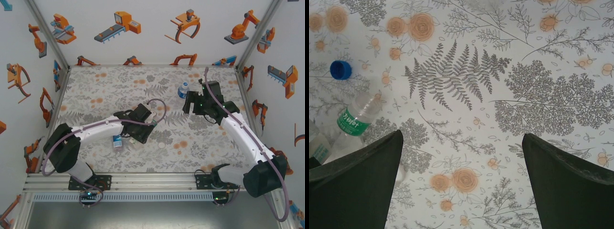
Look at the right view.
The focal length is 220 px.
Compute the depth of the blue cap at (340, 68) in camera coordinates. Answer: From the lens, the blue cap at (340, 68) is about 350 mm away.
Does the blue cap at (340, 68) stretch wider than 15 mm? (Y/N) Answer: Y
